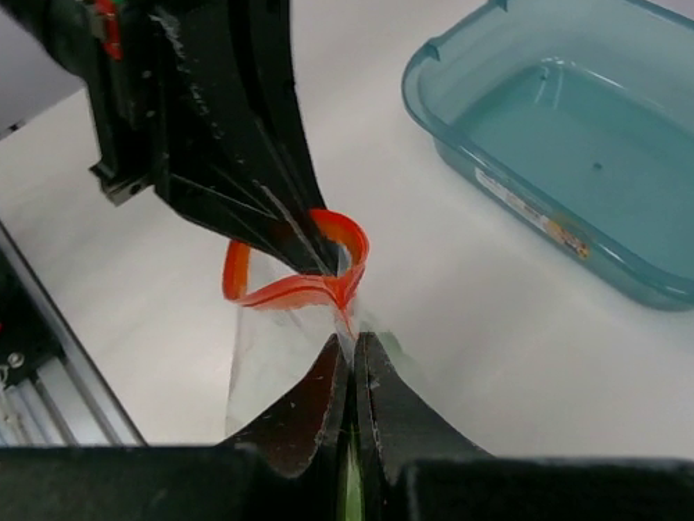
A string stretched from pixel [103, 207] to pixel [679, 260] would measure 57 centimetres.
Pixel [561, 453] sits 39 centimetres from the camera.
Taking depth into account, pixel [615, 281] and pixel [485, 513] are 45 centimetres apart.
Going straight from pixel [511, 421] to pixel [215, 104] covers 34 centimetres.
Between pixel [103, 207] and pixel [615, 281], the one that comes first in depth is pixel [615, 281].
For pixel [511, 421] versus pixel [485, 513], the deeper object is pixel [511, 421].
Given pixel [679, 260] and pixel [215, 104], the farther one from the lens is pixel [679, 260].
